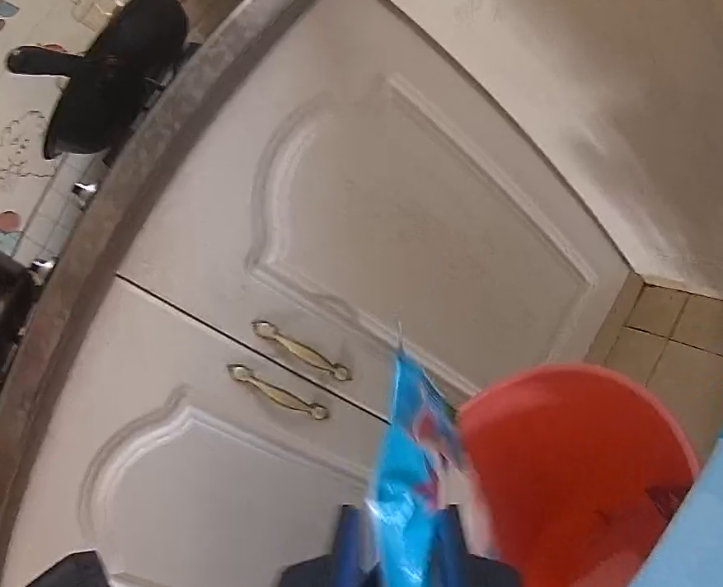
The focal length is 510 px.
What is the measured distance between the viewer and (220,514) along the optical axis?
0.53 metres

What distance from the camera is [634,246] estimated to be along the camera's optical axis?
690 millimetres

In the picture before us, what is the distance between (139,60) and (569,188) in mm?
614

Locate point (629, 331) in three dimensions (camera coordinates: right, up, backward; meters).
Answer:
(0.459, -0.050, -0.789)

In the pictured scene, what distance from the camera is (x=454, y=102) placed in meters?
0.58

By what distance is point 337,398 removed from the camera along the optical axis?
57.4 cm

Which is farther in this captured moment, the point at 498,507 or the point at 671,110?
the point at 671,110

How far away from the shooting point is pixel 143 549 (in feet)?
1.63

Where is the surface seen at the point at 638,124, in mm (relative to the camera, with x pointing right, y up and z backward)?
(280, 192, -458)

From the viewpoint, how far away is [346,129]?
0.53 m

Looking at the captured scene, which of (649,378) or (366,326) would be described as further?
(649,378)

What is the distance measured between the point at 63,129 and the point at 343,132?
0.39m

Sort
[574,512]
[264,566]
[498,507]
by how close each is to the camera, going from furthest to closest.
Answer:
[264,566] > [574,512] > [498,507]

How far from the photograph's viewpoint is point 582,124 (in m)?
0.53

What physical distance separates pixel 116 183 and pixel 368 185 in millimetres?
265

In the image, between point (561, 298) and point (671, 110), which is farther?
point (561, 298)

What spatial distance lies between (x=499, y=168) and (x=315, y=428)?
0.39 meters

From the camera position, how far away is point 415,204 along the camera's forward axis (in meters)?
0.58

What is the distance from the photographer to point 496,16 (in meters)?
0.45

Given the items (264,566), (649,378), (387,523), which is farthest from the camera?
(649,378)

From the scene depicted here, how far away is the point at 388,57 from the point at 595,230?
40.4cm

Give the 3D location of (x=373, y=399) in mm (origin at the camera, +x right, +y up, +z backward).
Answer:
(13, -125, -595)

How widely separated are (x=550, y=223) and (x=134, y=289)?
532mm
